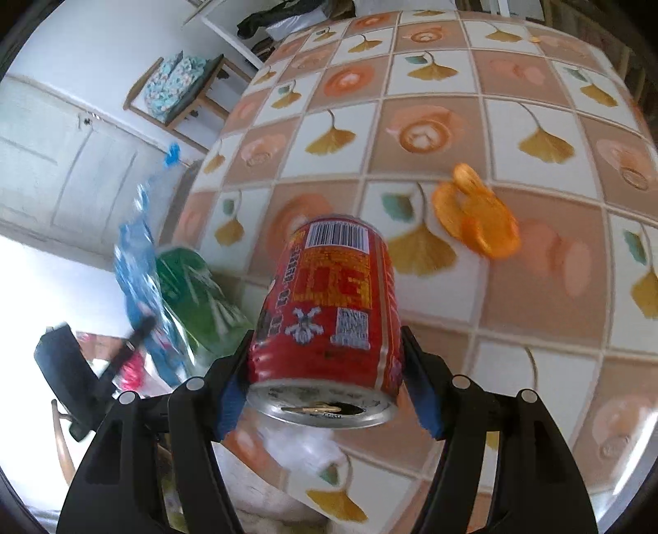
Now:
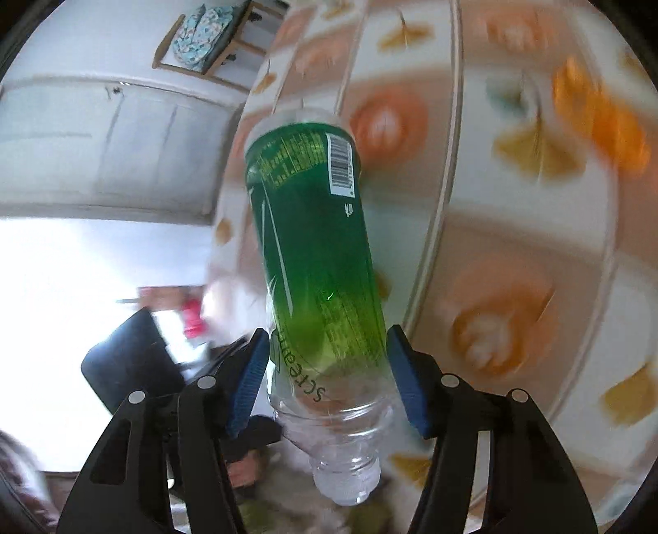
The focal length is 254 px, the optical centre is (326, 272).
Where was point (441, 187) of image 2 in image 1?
hidden
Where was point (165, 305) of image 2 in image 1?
[103, 355]
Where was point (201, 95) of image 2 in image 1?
[160, 146]
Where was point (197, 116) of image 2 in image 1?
[153, 166]
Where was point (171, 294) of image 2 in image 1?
[110, 345]
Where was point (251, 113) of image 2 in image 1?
[201, 191]
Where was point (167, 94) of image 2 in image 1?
[130, 137]
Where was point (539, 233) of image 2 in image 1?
[408, 318]
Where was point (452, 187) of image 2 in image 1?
hidden
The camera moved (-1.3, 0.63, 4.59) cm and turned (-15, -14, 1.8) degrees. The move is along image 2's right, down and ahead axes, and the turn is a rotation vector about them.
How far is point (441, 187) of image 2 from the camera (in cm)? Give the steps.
In image 1: hidden, so can't triangulate
Estimated depth: about 11.5 cm
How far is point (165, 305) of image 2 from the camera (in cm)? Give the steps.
In image 1: (103, 355)
Lens distortion: too large to triangulate
Estimated depth: about 152.0 cm
